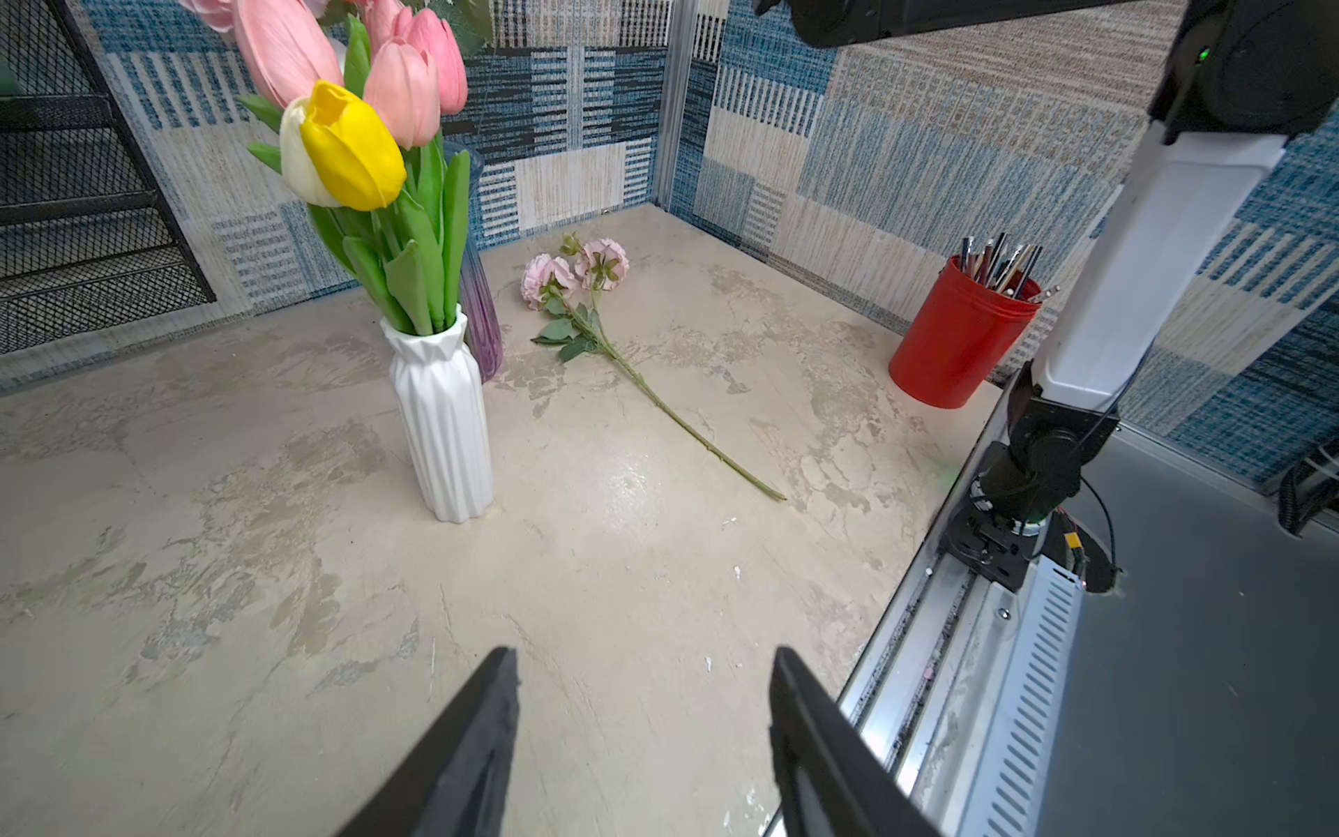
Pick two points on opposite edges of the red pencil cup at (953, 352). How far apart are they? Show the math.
Physical size ≈ 14.9 cm
Endpoints: (925, 402), (990, 290)
Size in pixels = sqrt((990 - 925)^2 + (402 - 290)^2) = 129 px
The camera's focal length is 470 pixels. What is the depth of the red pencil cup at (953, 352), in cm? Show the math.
Depth = focal length * physical size / size in pixels = 470 * 14.9 / 129 = 54.3 cm
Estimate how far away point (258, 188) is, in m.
0.535
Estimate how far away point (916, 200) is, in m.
0.711
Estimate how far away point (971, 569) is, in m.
0.448
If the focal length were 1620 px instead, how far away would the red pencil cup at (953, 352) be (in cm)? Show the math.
Depth = focal length * physical size / size in pixels = 1620 * 14.9 / 129 = 187.1 cm
